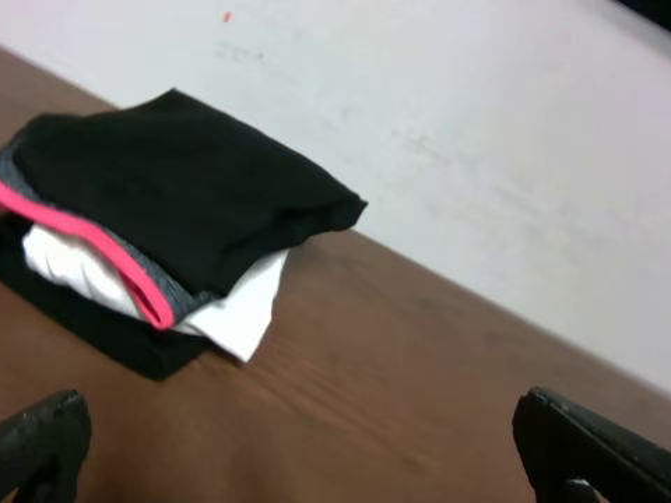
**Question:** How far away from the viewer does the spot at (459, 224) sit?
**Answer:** approximately 0.627 m

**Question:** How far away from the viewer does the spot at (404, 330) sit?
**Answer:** approximately 0.486 m

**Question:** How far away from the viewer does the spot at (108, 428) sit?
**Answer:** approximately 0.243 m

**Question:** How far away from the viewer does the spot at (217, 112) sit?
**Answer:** approximately 0.422 m

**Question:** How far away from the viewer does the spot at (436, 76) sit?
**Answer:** approximately 0.548 m

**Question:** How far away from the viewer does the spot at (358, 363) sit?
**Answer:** approximately 0.402 m

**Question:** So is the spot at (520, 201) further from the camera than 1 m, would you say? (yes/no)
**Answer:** no

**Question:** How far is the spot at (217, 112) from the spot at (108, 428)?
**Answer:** approximately 0.292 m

